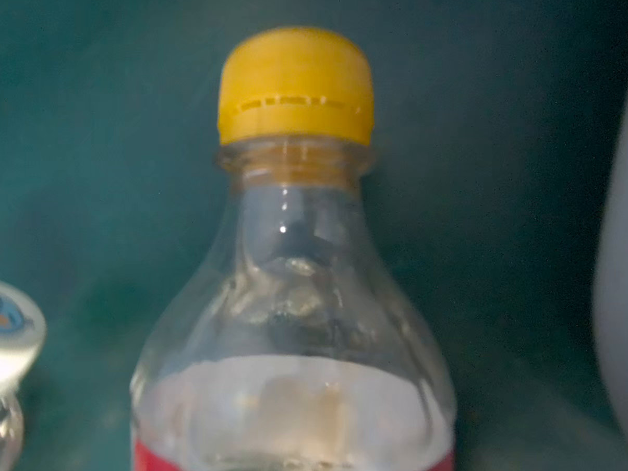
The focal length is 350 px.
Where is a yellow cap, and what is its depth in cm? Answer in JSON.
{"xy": [297, 75], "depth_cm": 6.5}
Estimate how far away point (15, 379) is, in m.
0.105
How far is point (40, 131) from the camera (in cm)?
13.1
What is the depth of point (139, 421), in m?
0.062
